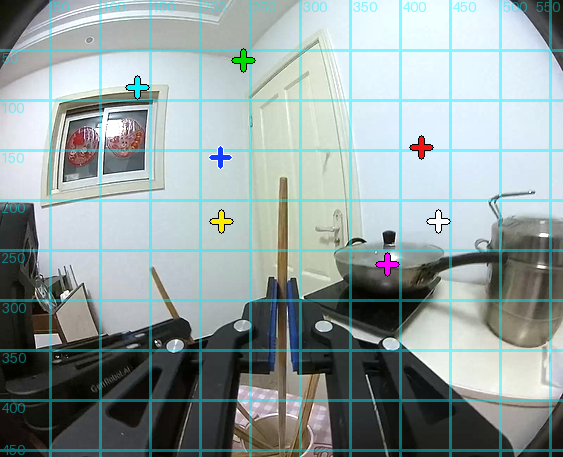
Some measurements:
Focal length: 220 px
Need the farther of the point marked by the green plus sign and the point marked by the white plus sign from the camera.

point marked by the green plus sign

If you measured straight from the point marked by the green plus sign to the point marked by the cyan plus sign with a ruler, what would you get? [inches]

40.8

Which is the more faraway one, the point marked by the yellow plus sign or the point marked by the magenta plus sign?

point marked by the yellow plus sign

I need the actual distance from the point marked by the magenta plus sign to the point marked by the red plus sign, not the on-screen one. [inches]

19.4

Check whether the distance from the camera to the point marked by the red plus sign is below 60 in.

Yep

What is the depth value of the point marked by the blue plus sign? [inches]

61.8

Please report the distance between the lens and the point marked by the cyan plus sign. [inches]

44.7

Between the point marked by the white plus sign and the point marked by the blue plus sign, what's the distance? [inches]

58.6

